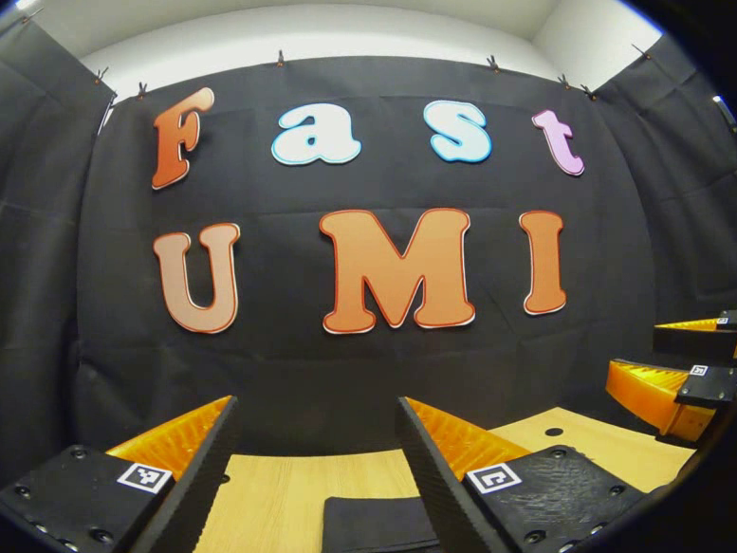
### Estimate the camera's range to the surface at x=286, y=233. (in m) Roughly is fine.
Around 0.72 meters.

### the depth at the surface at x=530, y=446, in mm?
Around 631 millimeters.

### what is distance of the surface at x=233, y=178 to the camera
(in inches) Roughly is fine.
Around 28 inches.

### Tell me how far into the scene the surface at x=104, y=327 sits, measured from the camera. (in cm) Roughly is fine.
Around 63 centimeters.

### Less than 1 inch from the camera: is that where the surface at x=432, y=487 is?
Nope.

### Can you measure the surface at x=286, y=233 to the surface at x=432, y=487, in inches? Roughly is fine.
Around 28 inches.

